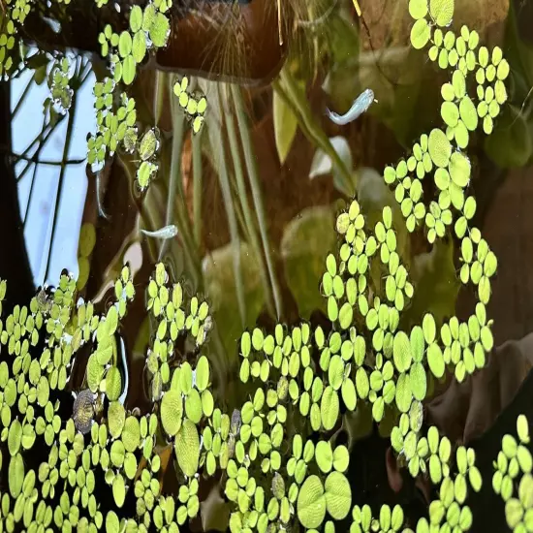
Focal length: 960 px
**narrower than 30mm, the green plant sprout at (191,104)?**
yes

**Give the depth of the cluster of floating leaves at (121,133) relative to the camera. Measure in mm.**
601mm

**Tell which of the green plant sprout at (191,104) and the cluster of floating leaves at (121,133) is physically bigger.**
the cluster of floating leaves

**From end to end, how long is the small silver fish at (354,109)? Measure in mm.**
26mm

**Jaw opening for the submerged plant stem at (230,215)? Measure in mm.**
4mm

**width of the small silver fish at (354,109)? Measure in mm.**
7mm

